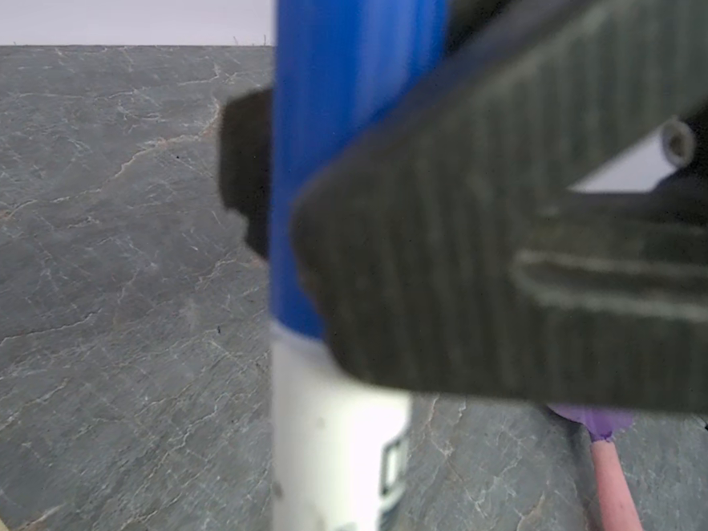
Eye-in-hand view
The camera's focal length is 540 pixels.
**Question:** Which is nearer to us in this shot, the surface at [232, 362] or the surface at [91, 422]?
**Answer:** the surface at [91, 422]

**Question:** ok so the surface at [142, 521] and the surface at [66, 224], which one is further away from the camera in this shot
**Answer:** the surface at [66, 224]

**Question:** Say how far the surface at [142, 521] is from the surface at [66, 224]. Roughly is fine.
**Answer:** 208 mm

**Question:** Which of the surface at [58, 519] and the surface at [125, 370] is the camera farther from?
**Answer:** the surface at [125, 370]

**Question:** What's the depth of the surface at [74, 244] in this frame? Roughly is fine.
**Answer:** 366 mm

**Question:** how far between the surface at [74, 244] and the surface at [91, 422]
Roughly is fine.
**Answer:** 131 mm

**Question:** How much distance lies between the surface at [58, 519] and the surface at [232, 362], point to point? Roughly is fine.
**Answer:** 133 mm

